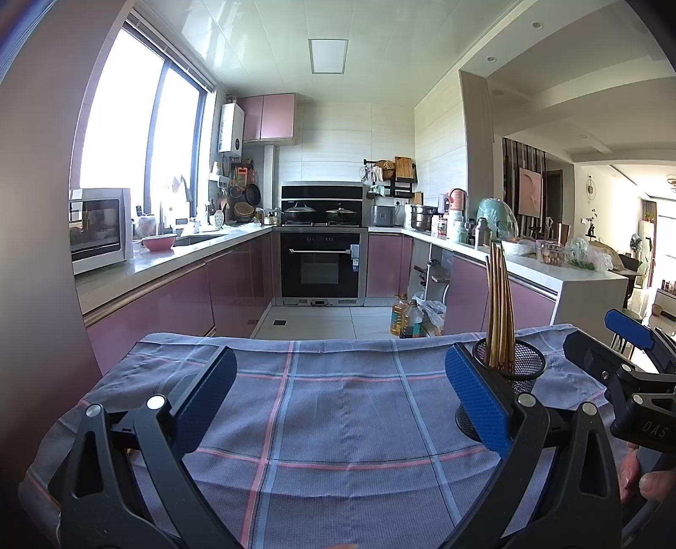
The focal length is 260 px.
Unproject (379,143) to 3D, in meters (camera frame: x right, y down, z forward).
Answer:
(0.449, -1.505, 2.744)

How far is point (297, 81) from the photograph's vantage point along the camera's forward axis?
203.8 cm

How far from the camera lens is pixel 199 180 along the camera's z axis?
2017 mm

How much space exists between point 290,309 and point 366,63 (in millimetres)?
2400

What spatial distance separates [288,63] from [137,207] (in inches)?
66.97

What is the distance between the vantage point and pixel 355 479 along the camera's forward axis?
0.601 feet

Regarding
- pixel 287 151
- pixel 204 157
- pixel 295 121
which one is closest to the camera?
pixel 204 157

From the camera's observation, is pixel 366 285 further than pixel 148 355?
Yes

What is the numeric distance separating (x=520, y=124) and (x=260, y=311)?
12.069 feet

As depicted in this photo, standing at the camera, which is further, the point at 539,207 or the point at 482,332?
the point at 539,207

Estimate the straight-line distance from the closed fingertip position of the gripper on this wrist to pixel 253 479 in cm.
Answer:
17.8

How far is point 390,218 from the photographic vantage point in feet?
8.352

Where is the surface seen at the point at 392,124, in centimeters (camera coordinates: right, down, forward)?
(61.9, -176.3, 269.2)

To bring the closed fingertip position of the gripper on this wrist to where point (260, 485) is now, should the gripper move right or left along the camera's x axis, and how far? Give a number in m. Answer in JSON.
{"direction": "left", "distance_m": 0.072}

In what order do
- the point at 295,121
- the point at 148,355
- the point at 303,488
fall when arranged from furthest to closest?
the point at 295,121 → the point at 148,355 → the point at 303,488

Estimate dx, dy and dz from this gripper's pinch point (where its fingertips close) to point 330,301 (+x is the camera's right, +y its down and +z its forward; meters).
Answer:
(-0.098, 0.251, 2.429)

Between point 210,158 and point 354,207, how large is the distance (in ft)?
5.101

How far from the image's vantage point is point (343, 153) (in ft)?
9.038

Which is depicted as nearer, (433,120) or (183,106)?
(183,106)

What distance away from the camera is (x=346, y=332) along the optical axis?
6.739ft

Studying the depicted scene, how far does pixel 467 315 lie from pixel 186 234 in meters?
1.784

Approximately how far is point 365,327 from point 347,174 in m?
1.719

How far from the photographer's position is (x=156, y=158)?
1.381 m

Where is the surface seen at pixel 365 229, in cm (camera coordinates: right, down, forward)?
(23.4, -40.8, 240.8)

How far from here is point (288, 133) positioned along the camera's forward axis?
2415 millimetres

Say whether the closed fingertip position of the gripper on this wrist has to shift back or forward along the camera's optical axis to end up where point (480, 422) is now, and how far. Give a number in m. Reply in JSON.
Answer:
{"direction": "back", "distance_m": 0.059}

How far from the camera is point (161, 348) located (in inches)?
13.95
